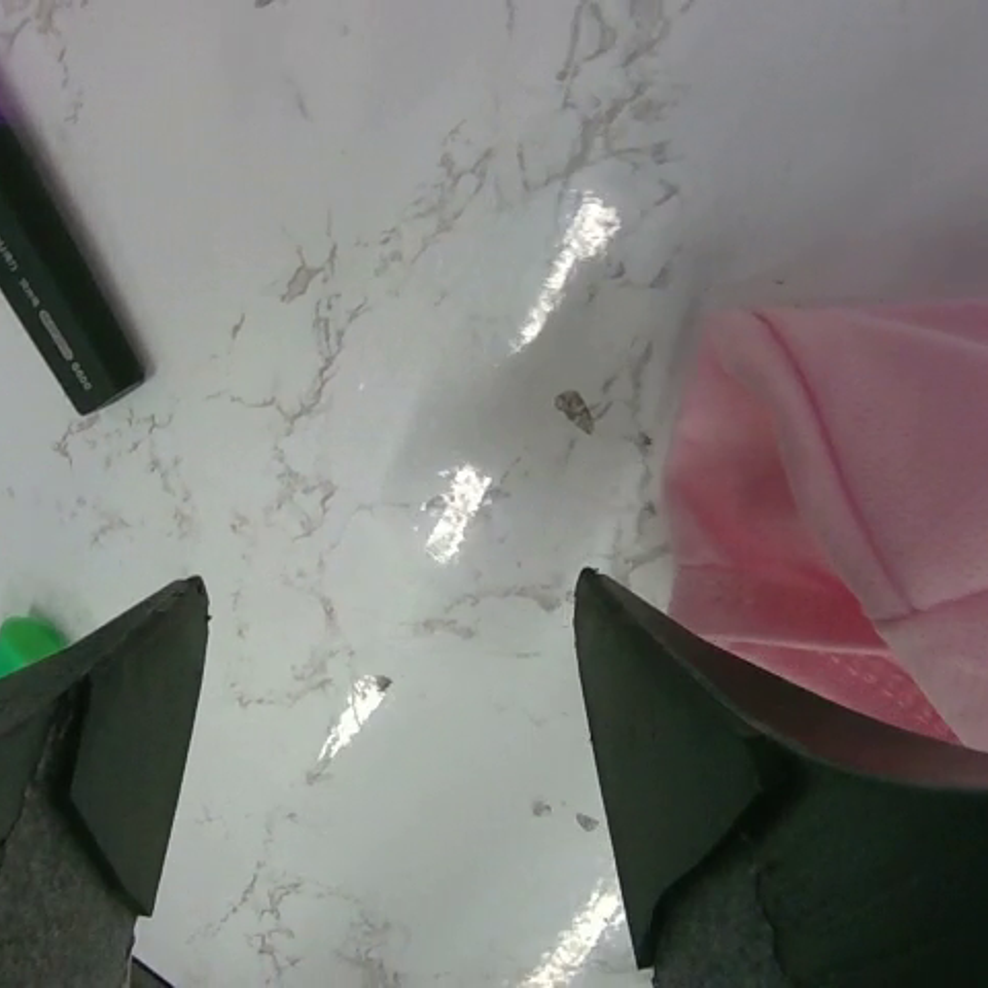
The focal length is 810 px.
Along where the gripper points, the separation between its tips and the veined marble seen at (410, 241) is 7.8 cm.
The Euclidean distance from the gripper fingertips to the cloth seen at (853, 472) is 8.5 cm.
